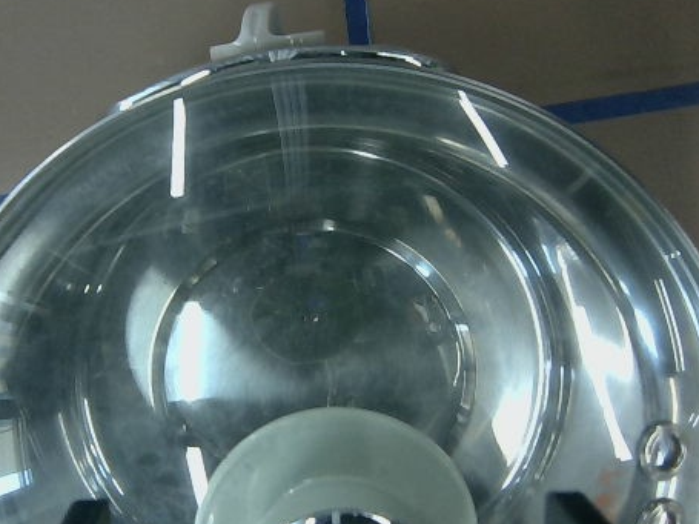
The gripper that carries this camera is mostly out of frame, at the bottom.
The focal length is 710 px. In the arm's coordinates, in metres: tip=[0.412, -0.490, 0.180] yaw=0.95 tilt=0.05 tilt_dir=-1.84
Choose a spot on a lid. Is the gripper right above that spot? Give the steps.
Lid: pixel (291, 231)
Where the gripper would land: (323, 509)
Offset right in the picture: about -0.008 m
Offset up in the picture: about 0.054 m
Picture right, in the arm's axes = (cos(yaw), sin(yaw)) = (cos(0.95), sin(0.95)) = (0.582, 0.813)
Picture up, in the arm's axes = (-sin(yaw), cos(yaw)) = (-0.813, 0.582)
Move = offset right * picture right + offset up * picture up = -0.008 * (0.582, 0.813) + 0.054 * (-0.813, 0.582) = (-0.049, 0.025) m
Goal = tip + move = (0.412, -0.490) + (-0.049, 0.025) = (0.363, -0.465) m
Length of the move = sqrt((-0.049)^2 + 0.025^2) = 0.055 m
Lined up (within 0.02 m)? 0.055 >= 0.02, so no
